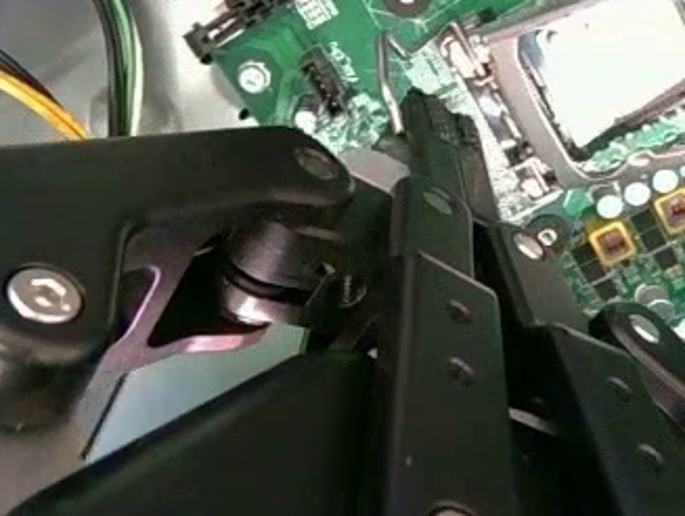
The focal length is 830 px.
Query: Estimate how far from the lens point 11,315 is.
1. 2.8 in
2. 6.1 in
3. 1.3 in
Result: 1.
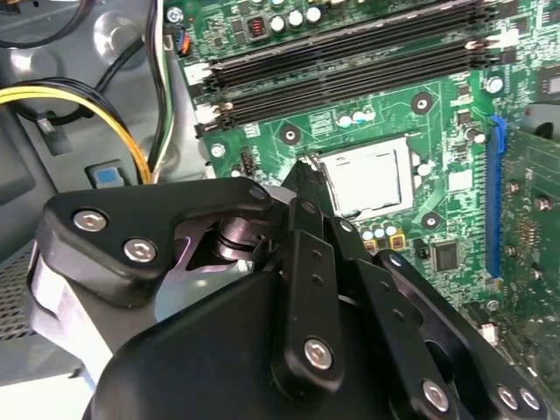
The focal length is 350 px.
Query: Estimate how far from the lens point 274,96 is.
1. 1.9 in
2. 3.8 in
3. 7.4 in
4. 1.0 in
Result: 3.
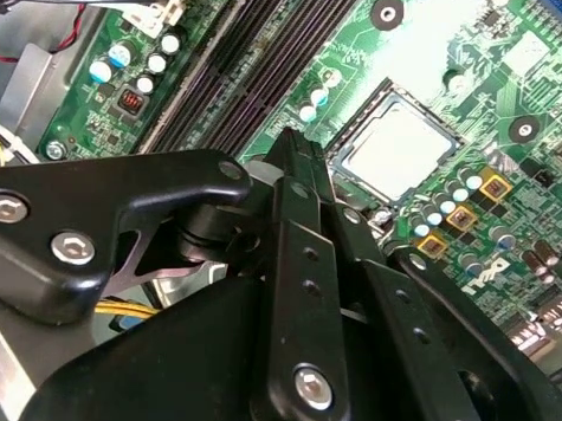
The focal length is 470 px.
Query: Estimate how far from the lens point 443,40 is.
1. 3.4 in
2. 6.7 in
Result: 2.
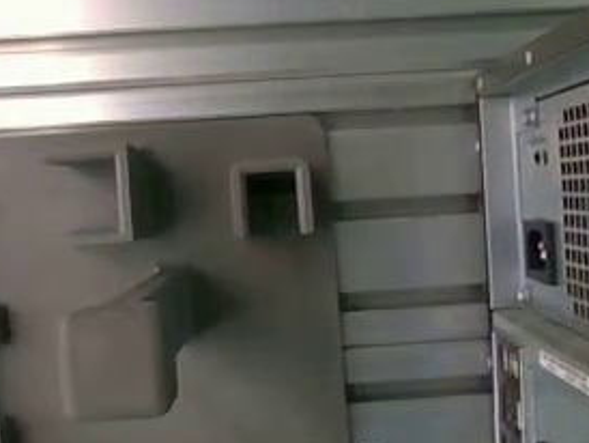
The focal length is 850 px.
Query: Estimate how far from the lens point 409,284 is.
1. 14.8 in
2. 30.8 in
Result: 1.
